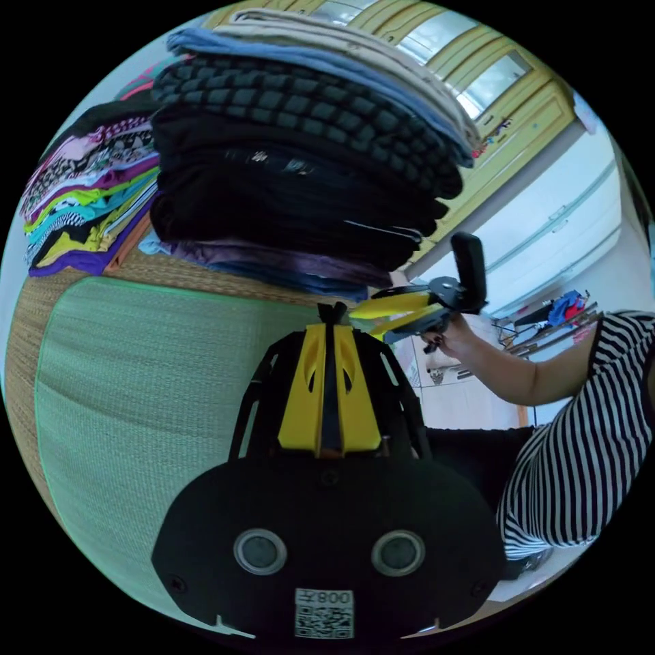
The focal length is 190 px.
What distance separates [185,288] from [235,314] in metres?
0.12

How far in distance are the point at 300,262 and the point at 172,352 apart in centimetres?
29.7

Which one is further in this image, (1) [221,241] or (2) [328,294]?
(2) [328,294]

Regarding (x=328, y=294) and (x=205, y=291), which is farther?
(x=328, y=294)

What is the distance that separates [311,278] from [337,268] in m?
0.06

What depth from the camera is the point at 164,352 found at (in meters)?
0.26

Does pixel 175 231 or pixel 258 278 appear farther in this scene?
pixel 258 278

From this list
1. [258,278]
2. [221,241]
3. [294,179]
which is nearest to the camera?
[294,179]

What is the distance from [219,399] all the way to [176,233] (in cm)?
27.7

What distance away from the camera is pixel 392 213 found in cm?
26.7

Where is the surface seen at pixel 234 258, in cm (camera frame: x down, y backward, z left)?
(-13.8, -31.1, 17.4)

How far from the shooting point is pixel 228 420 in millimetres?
274

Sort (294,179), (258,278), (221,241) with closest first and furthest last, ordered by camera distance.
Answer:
1. (294,179)
2. (221,241)
3. (258,278)

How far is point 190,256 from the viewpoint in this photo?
0.871ft

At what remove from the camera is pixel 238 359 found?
321mm

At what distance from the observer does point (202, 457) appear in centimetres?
23.0

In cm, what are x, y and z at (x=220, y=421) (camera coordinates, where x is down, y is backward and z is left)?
(14.5, -26.7, 18.0)

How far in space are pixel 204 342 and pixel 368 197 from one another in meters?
0.36

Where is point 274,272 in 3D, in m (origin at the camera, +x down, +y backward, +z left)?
(-0.128, -0.381, 0.115)

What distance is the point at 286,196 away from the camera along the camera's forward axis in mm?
223

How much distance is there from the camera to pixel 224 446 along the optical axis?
254 millimetres

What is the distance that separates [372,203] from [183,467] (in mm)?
509

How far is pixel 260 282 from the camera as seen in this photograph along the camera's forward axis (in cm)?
39.4
